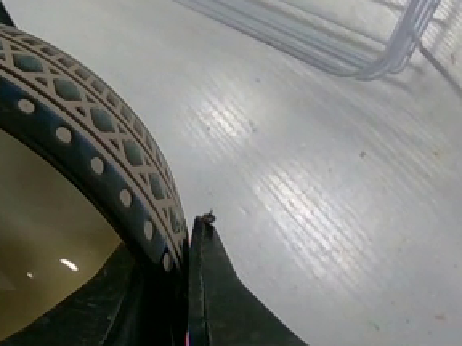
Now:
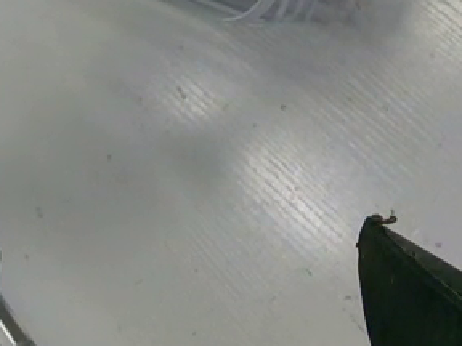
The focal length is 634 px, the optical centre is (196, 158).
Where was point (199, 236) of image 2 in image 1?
[260, 276]
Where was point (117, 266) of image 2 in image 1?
hidden
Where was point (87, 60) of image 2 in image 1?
[155, 82]
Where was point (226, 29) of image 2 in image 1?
[308, 68]
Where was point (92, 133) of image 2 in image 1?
hidden
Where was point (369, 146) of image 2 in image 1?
[453, 205]
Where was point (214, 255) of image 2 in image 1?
[274, 297]
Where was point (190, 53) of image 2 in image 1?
[266, 88]
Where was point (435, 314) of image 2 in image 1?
on the gripper
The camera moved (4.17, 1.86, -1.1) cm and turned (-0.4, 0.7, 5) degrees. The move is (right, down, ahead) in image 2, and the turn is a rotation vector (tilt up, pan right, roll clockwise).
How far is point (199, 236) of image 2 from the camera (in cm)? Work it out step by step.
Match in image 1: (260, 276)
Lens distortion: small
With the camera's turn undone = (260, 276) rotated by (0.4, -0.7, -5) degrees = (262, 266)
Disparity in x = 262 − 199 = 63 px
Pixels from centre = 262 − 196 = 66 px
Depth = (focal length × move right − pixels from centre × move ahead) ÷ disparity = (634 × 4.17 − 66 × (-1.1)) ÷ 63 = (2643.78 − (-72.6)) ÷ 63 = 2716.38 ÷ 63 = 43.1 cm
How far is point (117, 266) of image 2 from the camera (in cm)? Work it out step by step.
Match in image 1: hidden, so can't triangulate
Depth ≈ 46.6 cm
